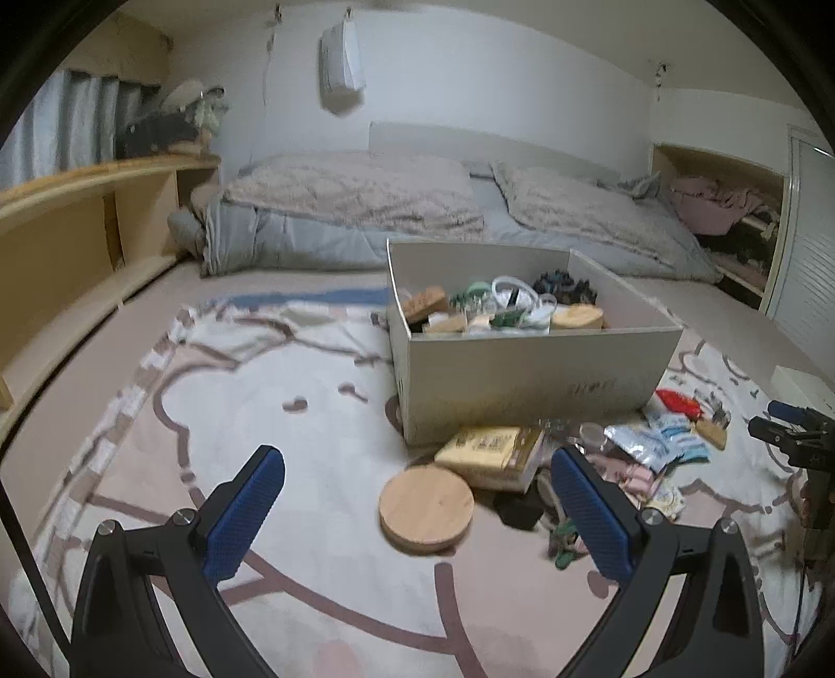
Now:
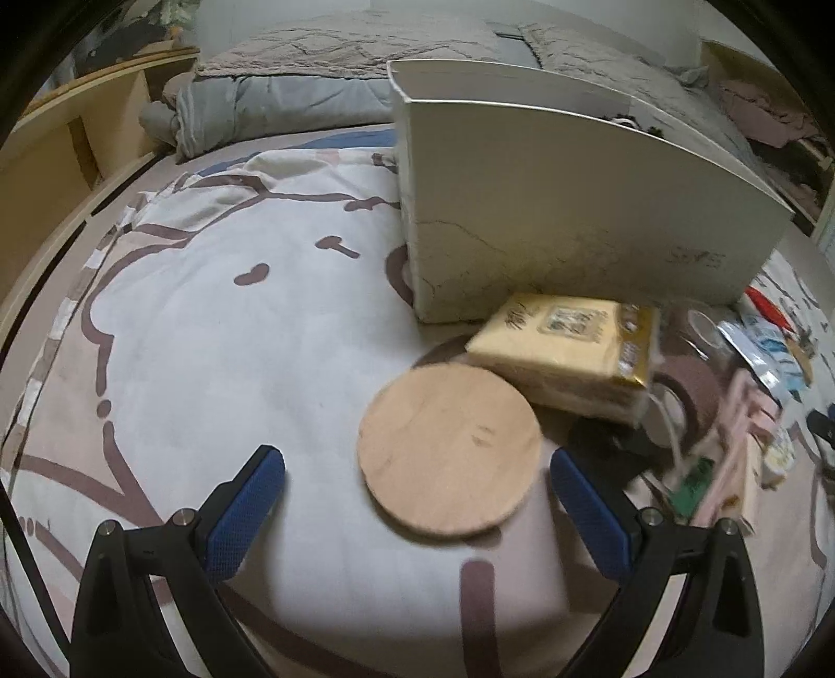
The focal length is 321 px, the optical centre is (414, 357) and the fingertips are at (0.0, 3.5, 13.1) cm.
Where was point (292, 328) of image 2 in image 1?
[331, 446]
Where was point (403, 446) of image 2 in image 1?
[402, 505]
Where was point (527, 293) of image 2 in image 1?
[470, 426]
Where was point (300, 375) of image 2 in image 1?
[340, 473]
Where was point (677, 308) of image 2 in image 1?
[572, 424]
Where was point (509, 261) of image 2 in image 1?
[460, 409]
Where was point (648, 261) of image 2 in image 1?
[549, 398]
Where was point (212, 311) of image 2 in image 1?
[272, 427]
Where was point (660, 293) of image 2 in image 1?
[564, 415]
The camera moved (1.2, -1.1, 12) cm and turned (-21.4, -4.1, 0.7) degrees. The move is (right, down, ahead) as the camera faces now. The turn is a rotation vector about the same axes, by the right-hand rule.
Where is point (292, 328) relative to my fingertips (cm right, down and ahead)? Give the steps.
Same point in image 1: (331, 446)
Lens distortion: small
With the camera's turn undone = (331, 446) rotated by (21.4, 4.1, -0.7) degrees = (358, 324)
Disparity in x = 358 - 292 = 66 px
Pixels from centre = 358 - 414 = -56 px
Depth = (focal length * move right - pixels from centre * move ahead) / disparity = (321 * 1.2 - (-56) * 12) / 66 = (385.2 - (-672)) / 66 = 1057.2 / 66 = 16.0 cm
Right of the camera ~ -6.5 cm
Down from the camera ~ -1.5 cm
From the fingertips = (right, down, depth) - fingertips = (-6.5, -1.5, 16.0) - (0.0, 3.5, 13.1) = (-6.5, -5.0, 2.9) cm
Would closing now pinch that exact spot? no
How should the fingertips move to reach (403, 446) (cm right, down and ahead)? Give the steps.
Same point in image 1: (402, 505)
Lens distortion: too large to triangulate
Estimated depth ~ 10.9 cm
Right of the camera = (x - centre x) * depth / focal length = (403 - 414) * 10.9 / 321 = -0.4 cm
Down from the camera = (y - centre y) * depth / focal length = (446 - 357) * 10.9 / 321 = 3.0 cm
From the fingertips = (right, down, depth) - fingertips = (-0.4, 3.0, 10.9) - (0.0, 3.5, 13.1) = (-0.4, -0.5, -2.2) cm
Would closing now pinch that exact spot? yes
